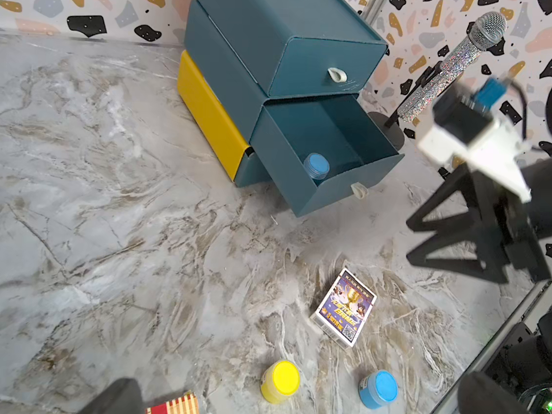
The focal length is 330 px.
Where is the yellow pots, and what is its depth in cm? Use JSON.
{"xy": [280, 381], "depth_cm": 32.8}
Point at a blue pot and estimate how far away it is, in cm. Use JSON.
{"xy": [378, 388], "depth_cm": 37.1}
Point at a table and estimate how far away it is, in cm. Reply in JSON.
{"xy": [38, 204], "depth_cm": 35.5}
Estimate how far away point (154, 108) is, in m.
0.508
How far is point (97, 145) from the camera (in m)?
0.427
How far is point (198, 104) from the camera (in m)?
0.493
